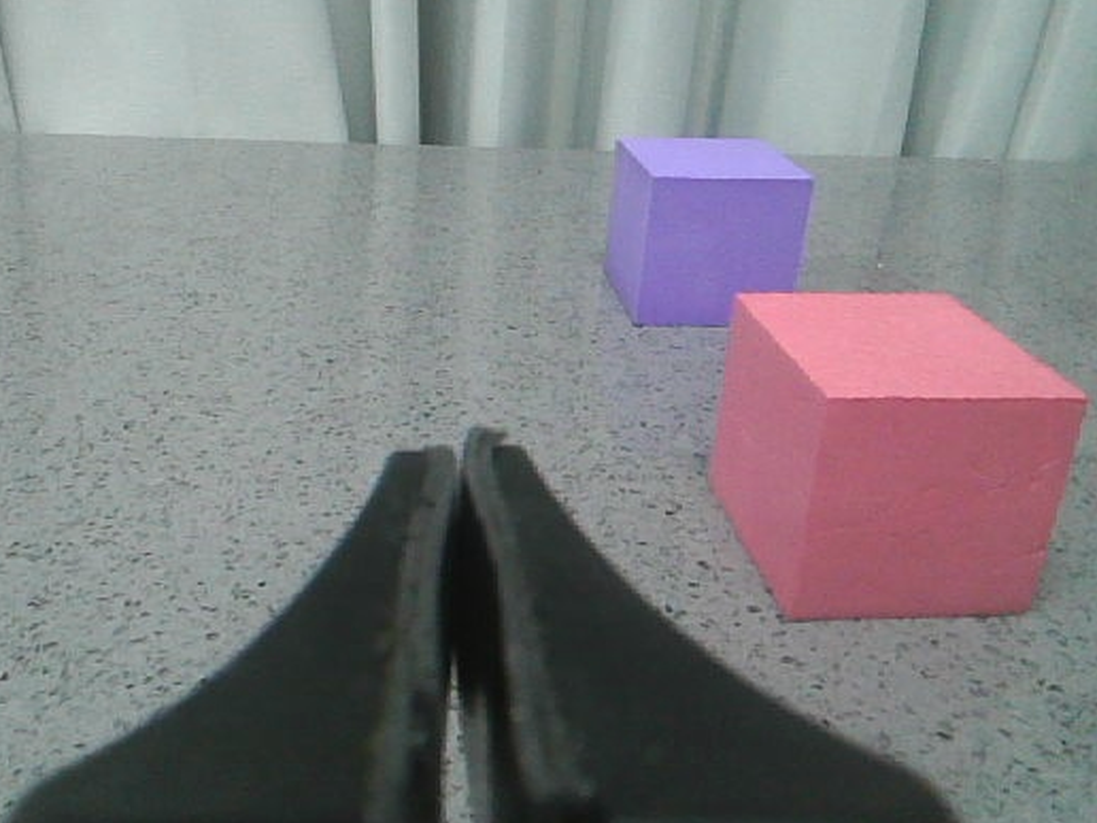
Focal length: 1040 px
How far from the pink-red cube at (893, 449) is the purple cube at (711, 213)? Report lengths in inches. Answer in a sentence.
The real-world distance between the purple cube at (711, 213) and the pink-red cube at (893, 449) is approximately 6.6 inches.
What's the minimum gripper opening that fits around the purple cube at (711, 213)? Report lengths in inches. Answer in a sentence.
The true width of the purple cube at (711, 213) is 3.1 inches.
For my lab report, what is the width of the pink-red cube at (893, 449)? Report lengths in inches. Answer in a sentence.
The estimated width of the pink-red cube at (893, 449) is 3.3 inches.
